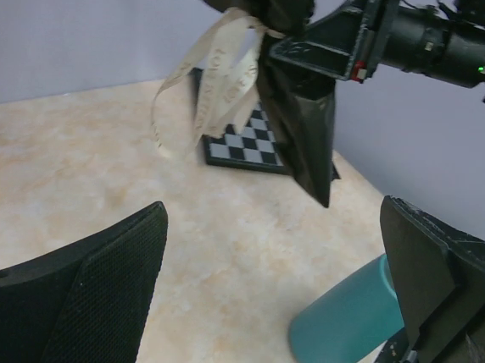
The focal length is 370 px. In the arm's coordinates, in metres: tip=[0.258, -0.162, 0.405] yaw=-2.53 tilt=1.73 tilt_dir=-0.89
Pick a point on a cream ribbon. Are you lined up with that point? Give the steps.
Cream ribbon: at (228, 96)
Going straight down, the gripper lands: below the image
Error right in the image ≈ -0.018 m
Error up in the image ≈ 0.216 m
Image right, in the arm's axes = (cos(yaw), sin(yaw)) = (cos(-2.53), sin(-2.53)) = (-0.819, -0.574)
Image up, in the arm's axes = (-sin(yaw), cos(yaw)) = (0.574, -0.819)
Move = error right · image right + error up · image up = -0.018 · (-0.819, -0.574) + 0.216 · (0.574, -0.819) = (0.139, -0.167) m
Goal = tip + move = (0.258, -0.162) + (0.139, -0.167) = (0.397, -0.329) m
Distance to move = √(0.139² + (-0.167)²) = 0.217 m
Lined up (within 0.02 m)? 0.217 ≥ 0.02, so no
